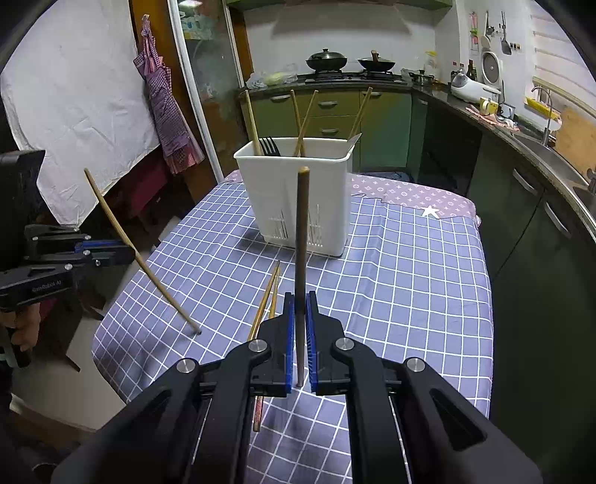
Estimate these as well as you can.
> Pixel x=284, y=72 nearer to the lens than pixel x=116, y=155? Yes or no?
no
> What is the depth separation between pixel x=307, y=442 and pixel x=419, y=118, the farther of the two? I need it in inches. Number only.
41.7
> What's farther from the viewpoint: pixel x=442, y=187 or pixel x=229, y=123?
pixel x=229, y=123
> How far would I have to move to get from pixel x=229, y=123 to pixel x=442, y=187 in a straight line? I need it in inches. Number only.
57.3
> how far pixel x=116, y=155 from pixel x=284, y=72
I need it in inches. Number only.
57.5
